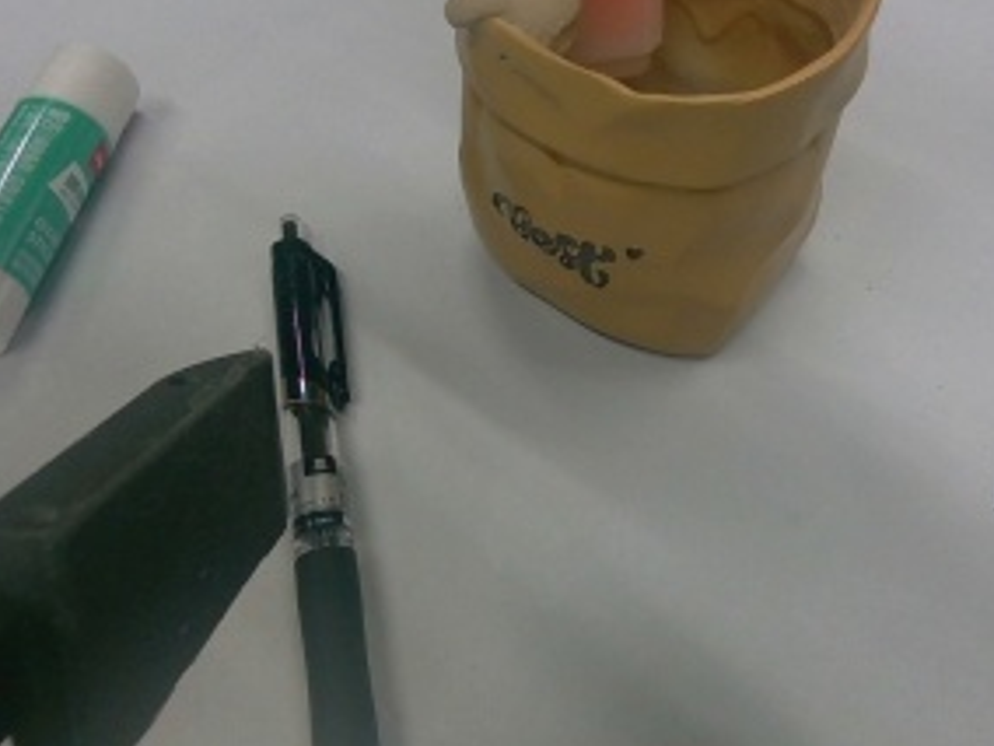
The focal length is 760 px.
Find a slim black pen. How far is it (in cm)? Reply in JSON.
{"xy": [306, 278], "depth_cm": 18.9}
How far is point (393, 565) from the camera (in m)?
0.155
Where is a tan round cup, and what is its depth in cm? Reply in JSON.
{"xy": [645, 180], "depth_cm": 13.1}
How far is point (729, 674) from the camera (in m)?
0.140
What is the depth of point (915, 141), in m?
0.215
